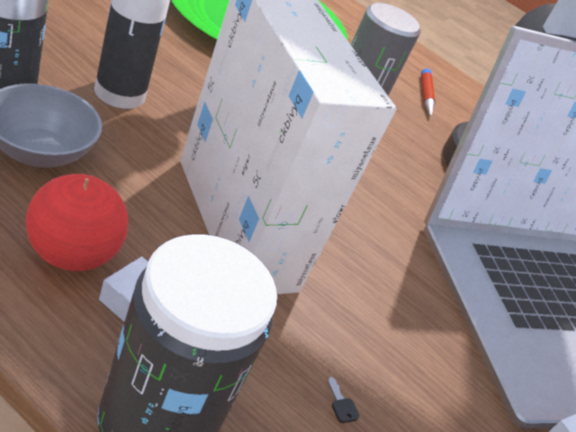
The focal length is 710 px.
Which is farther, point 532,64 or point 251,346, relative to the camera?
point 532,64

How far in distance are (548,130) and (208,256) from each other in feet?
1.511

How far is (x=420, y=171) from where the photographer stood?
85.4 cm

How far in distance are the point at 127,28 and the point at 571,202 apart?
1.689ft

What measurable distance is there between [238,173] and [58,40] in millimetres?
339

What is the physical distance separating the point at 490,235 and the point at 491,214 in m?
0.024

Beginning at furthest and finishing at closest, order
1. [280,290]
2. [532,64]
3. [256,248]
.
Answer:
[532,64], [280,290], [256,248]

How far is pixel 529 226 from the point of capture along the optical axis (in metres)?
0.801

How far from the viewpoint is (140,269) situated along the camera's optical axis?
1.838 ft

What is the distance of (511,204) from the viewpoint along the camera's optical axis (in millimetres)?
775

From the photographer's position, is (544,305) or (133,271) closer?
(133,271)

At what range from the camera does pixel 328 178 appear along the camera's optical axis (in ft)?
1.762

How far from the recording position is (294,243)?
0.581m

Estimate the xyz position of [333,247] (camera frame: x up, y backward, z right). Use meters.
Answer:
(-0.031, -0.697, 0.045)

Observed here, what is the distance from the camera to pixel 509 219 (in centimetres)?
78.6

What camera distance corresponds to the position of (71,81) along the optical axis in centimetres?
75.1

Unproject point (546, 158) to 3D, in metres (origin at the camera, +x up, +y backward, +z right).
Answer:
(0.060, -0.752, 0.274)
